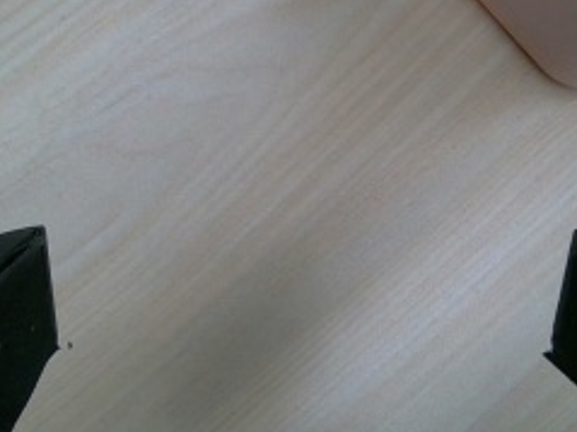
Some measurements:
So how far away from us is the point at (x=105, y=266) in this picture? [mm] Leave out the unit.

163

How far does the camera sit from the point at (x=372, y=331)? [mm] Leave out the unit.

169

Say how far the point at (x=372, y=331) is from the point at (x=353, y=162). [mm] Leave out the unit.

55

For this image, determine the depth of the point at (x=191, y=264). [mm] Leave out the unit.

165

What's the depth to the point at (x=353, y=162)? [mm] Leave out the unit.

174

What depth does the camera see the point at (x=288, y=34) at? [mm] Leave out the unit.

177

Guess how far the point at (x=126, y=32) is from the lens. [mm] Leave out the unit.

171

